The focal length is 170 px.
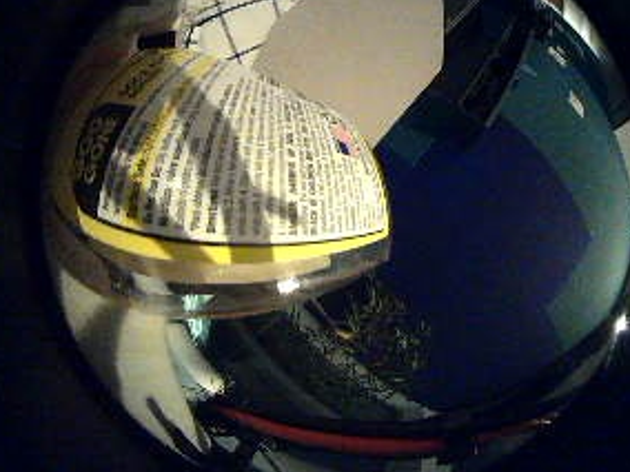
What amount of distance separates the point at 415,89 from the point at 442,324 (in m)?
1.338

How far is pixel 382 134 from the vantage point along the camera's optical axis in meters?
0.441

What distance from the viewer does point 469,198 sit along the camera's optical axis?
2.463 ft

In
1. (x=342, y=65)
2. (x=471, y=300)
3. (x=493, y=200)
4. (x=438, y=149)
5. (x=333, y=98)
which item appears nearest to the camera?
(x=342, y=65)

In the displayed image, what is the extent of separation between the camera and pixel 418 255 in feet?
3.330

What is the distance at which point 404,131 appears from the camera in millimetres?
1089

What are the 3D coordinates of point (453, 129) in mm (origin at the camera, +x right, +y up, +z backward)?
(977, 727, -753)

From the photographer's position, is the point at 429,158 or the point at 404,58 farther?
the point at 429,158

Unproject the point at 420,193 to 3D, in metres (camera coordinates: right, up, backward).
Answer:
(0.752, 0.281, -1.011)

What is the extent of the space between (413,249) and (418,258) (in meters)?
0.070

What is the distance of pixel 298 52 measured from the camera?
0.148 meters

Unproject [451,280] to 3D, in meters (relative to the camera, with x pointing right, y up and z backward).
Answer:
(0.844, -0.332, -0.844)

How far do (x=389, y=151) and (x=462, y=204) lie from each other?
76.5 centimetres

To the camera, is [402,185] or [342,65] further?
[402,185]

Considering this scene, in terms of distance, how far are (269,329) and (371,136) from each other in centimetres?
285.0

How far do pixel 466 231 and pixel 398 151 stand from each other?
83.9 centimetres

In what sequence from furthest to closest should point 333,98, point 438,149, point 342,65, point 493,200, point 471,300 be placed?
point 438,149
point 471,300
point 493,200
point 333,98
point 342,65

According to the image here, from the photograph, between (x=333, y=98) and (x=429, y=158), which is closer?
(x=333, y=98)

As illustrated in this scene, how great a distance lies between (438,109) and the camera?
0.730m

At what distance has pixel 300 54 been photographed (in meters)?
0.152

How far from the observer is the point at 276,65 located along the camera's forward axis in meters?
0.154

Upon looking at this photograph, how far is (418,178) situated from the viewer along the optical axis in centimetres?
102.2

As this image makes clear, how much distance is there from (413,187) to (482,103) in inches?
34.51
